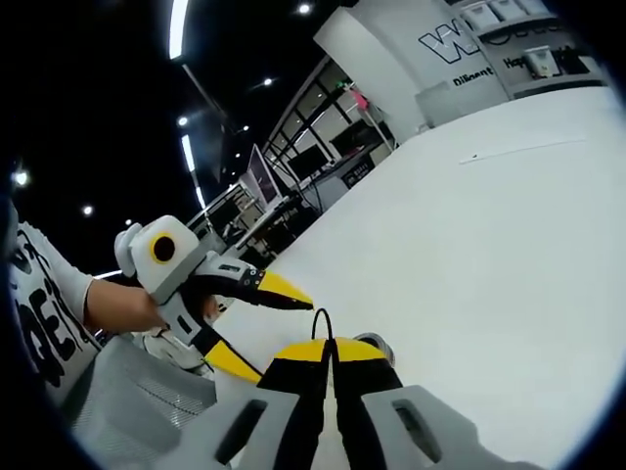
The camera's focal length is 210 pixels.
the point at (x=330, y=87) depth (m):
2.90
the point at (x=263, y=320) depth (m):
0.33
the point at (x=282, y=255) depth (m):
0.61
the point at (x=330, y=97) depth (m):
3.04
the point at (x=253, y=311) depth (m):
0.39
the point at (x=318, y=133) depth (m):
3.75
